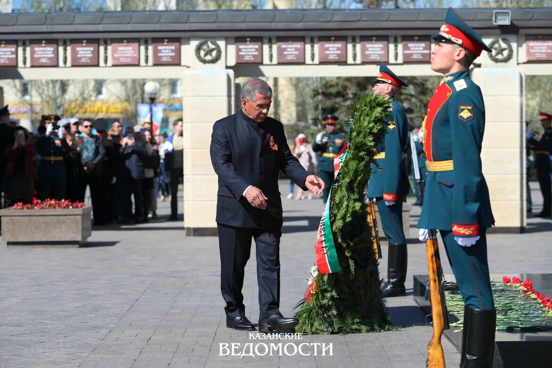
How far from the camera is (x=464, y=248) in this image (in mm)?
5367

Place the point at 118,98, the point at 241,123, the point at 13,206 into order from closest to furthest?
the point at 241,123 → the point at 13,206 → the point at 118,98

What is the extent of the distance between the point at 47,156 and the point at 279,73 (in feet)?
14.6

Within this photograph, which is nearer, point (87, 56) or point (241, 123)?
point (241, 123)

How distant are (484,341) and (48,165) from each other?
1196cm

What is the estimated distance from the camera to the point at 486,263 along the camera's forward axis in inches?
213

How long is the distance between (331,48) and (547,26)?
3.42m

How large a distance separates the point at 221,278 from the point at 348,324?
3.49 ft

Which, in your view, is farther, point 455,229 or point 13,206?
point 13,206

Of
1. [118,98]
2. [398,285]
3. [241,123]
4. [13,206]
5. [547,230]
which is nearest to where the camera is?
[241,123]

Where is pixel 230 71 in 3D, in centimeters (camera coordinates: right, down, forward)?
(-71, -177, 1454)

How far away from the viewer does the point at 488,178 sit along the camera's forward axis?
578 inches

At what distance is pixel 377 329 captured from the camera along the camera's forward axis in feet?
22.8

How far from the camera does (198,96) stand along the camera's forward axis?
571 inches

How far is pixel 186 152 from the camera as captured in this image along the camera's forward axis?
48.3 feet

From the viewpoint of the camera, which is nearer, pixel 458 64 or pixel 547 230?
pixel 458 64

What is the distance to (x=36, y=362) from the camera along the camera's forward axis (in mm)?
6121

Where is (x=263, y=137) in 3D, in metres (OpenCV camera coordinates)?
(-0.10, -0.36, 7.15)

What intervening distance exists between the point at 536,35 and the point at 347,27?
3.02 meters

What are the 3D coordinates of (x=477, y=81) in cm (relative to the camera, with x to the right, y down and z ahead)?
(315, -160, 1442)

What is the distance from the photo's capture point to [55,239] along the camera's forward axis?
43.8 feet

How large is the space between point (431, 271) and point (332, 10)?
9742 mm

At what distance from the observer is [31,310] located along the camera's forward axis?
8.16m
